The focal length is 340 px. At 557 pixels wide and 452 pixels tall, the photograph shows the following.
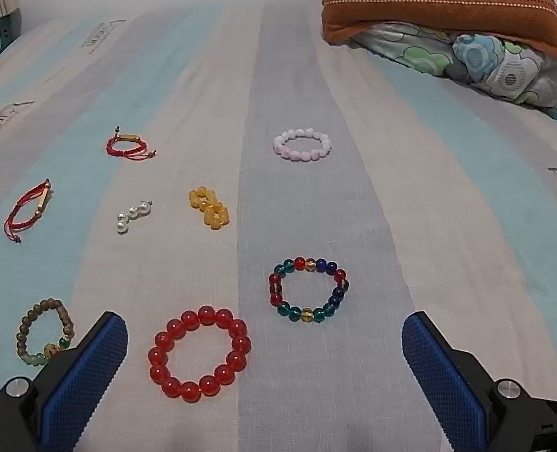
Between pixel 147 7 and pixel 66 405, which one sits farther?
pixel 147 7

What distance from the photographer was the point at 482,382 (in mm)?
69

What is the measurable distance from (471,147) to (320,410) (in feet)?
1.46

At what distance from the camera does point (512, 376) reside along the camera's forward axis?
8.27 inches

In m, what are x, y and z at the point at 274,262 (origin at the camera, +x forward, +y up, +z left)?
(0.291, -0.031, 0.003)

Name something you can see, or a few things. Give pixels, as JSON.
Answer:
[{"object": "red bead bracelet", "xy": [200, 360]}]

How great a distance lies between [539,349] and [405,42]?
0.78 metres

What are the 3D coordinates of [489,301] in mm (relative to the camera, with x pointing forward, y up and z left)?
(263, -70, -194)

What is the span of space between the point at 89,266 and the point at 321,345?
212mm

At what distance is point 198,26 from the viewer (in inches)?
34.53

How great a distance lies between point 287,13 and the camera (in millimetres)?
963

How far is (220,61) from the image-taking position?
2.229ft

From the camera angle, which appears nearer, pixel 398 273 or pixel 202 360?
pixel 202 360

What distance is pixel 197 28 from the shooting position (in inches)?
34.05

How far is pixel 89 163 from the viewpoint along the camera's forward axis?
0.38 m

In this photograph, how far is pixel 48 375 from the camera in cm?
6.7

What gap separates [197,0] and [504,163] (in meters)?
1.15

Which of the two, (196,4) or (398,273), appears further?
(196,4)
